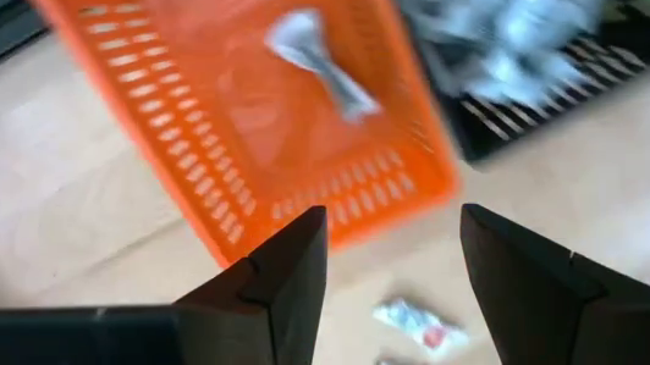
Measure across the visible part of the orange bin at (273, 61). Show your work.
Real size ≈ 11.2 cm
Edges: (119, 121), (397, 13)
Apparent size = √((397 − 119)² + (121 − 13)²) = 298 px
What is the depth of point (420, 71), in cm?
15.8
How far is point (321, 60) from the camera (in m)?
0.194
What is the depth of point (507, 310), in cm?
7.9
